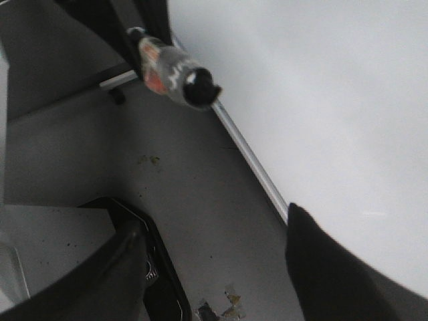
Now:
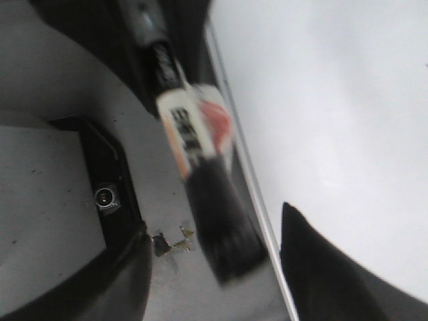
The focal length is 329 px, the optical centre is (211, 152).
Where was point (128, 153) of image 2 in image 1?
[158, 224]
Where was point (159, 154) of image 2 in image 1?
[188, 219]
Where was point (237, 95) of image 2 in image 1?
[239, 114]
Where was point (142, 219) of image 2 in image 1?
[184, 289]
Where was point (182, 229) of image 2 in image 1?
[227, 295]
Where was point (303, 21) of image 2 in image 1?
[277, 28]
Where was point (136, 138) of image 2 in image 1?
[163, 208]
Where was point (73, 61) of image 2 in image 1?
[95, 151]
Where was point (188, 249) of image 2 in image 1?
[238, 317]
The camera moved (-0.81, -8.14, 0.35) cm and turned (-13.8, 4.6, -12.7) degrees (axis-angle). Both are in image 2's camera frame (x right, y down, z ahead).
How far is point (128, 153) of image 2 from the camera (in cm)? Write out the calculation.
Same point in image 1: (158, 224)
Lens distortion: small
Corrected for the turn = (158, 224) rotated by (13.8, -4.6, 12.7) degrees = (126, 129)
Disparity in y = 129 - 153 = -24 px
Pixels from centre = 129 - 152 = -23 px
Depth = (focal length × move down - pixels from centre × move ahead) / disparity = (329 × (-8.14) - (-23) × 0.35) / (-24) = (-2678.06 - (-8.05)) / (-24) = -2670.01 / (-24) = 111.3 cm
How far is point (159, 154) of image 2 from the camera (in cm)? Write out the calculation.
Same point in image 1: (188, 219)
Lens distortion: small
Corrected for the turn = (188, 219) rotated by (13.8, -4.6, 12.7) degrees = (157, 130)
Disparity in y = 130 - 154 = -24 px
Pixels from centre = 130 - 152 = -22 px
Depth = (focal length × move down - pixels from centre × move ahead) / disparity = (329 × (-8.14) - (-22) × 0.35) / (-24) = (-2678.06 - (-7.7)) / (-24) = -2670.36 / (-24) = 111.3 cm
